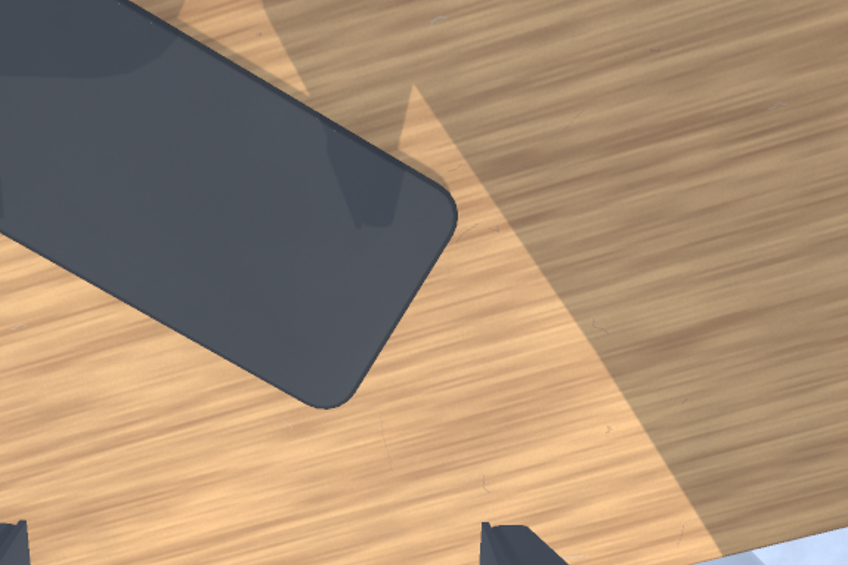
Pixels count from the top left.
Tell me whether the jaws would still fall short of the spot at pixel <383, 562> once pushed 53 mm along their axis. -> yes
Lateral offset, tool tip to the phone? Roughly is fine. -> 31 mm to the left
Tell me the horizontal and vertical moves to align the end effector with the spot at pixel <383, 562>. Roughly is fine. -> 33 mm to the right / 67 mm down
Which way, and how far, should the hand shift sideways to be centered on the spot at pixel <764, 373>? Roughly is fine. -> 144 mm to the right
Tool tip moves 200 mm along its heading. Still short of the phone afterwards? -> no
How much farther forward along the tool axis is the spot at pixel <764, 373> than the fingertips? Roughly is fine. -> 98 mm
